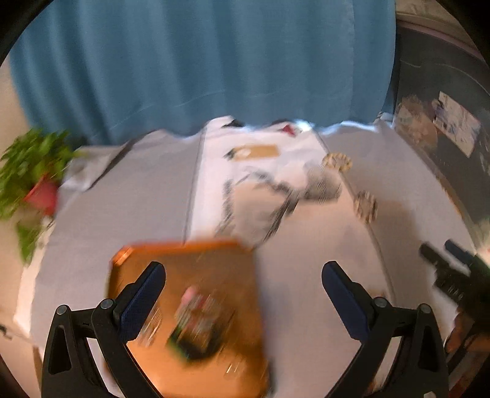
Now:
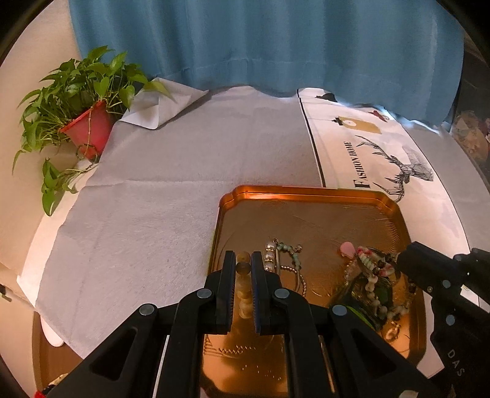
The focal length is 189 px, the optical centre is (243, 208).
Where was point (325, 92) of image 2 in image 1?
[232, 118]
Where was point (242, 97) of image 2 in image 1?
[154, 143]
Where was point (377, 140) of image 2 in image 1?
[269, 166]
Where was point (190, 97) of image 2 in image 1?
[109, 156]
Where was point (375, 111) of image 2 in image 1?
[287, 125]
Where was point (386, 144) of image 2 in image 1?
[280, 169]
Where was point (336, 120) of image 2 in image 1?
[229, 153]
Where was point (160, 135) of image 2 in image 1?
[92, 194]
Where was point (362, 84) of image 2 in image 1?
[261, 105]
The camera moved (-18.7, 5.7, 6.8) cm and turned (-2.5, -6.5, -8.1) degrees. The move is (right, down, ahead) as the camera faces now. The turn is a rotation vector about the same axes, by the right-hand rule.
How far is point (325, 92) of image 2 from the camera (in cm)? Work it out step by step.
Same point in image 1: (232, 118)
Lens distortion: too large to triangulate
Depth ≈ 46.6 cm
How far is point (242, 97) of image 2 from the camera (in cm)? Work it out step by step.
Same point in image 1: (154, 143)
Lens distortion: too large to triangulate
Depth ≈ 48.4 cm
